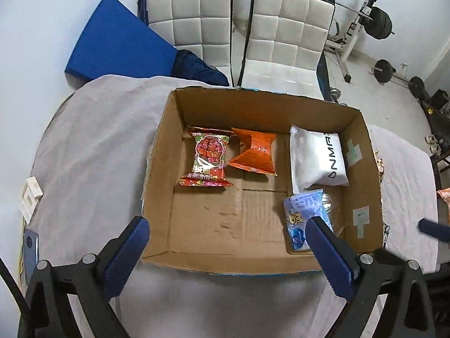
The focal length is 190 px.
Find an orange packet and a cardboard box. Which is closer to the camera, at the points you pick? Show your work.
Orange packet: pixel (255, 152), depth ≈ 30.2 cm
Cardboard box: pixel (159, 174), depth ≈ 25.5 cm
Depths: 25.5 < 30.2
Closer to the camera: cardboard box
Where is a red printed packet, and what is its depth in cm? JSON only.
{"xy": [208, 157], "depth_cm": 31.3}
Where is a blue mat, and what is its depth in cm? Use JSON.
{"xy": [117, 41], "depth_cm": 44.7}
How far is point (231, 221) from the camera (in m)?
0.306
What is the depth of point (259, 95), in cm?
28.3
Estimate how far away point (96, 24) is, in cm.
35.1
